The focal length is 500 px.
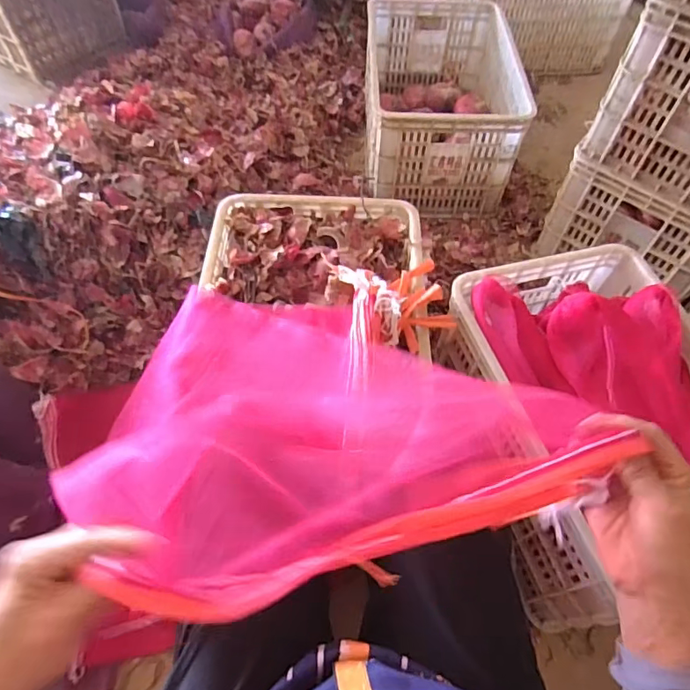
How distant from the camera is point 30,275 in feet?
2.86

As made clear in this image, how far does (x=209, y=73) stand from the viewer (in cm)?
153.3

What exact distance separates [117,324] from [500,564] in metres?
0.74

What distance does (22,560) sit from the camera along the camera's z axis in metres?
0.30

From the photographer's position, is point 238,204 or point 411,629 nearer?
point 411,629

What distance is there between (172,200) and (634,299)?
892mm

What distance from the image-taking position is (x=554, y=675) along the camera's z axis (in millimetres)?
783

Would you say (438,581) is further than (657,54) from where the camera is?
No

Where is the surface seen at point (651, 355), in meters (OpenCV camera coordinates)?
(0.453, 0.015, 0.721)

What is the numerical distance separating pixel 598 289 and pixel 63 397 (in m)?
0.98

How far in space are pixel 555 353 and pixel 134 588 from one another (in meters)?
0.65

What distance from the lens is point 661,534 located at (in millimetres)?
330

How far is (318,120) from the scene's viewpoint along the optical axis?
4.609ft

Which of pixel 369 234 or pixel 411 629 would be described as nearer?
pixel 411 629

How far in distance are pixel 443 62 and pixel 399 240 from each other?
909 mm

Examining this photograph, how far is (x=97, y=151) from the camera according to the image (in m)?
1.04

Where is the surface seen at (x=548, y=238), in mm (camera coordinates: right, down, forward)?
(486, -253, 1173)

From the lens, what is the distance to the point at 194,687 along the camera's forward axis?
0.43m

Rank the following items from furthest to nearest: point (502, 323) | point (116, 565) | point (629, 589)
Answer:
1. point (502, 323)
2. point (629, 589)
3. point (116, 565)

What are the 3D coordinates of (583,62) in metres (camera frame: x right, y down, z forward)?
(0.820, -0.971, 1.695)

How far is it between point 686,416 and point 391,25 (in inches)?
51.61

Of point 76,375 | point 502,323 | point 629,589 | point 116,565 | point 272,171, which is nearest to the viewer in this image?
point 116,565

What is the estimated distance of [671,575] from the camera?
0.33 m
